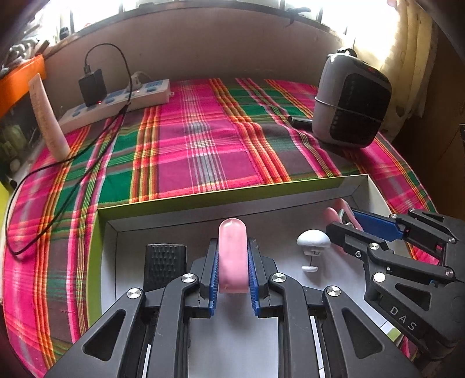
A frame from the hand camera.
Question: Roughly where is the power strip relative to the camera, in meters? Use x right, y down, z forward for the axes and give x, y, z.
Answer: [-0.130, -0.172, 0.241]

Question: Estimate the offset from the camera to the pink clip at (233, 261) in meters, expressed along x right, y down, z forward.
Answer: [0.000, 0.037, 0.099]

